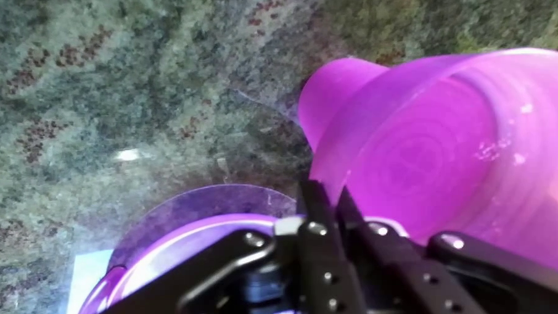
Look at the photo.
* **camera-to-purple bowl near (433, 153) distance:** 208 mm.
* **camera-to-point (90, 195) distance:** 277 mm.
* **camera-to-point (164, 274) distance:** 103 mm.
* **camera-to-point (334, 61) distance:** 282 mm.
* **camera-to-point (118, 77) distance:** 249 mm.
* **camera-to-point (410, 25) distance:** 288 mm.
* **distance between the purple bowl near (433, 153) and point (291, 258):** 111 mm.
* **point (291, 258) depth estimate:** 122 mm.
